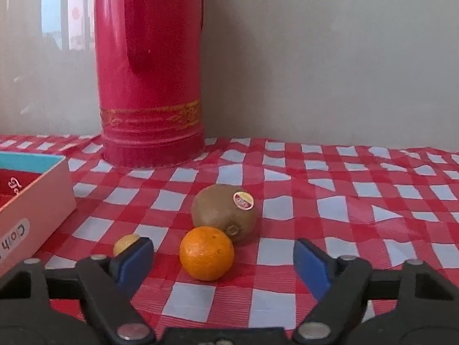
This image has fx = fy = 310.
Suppose the kiwi gets towed away from the pink flask. Which side of the kiwi is at the front, right or left? Format: JSON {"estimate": "right"}
A pointer held at the pink flask should indicate the kiwi. Which way in the image does it aim horizontally, right or left? Format: JSON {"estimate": "right"}
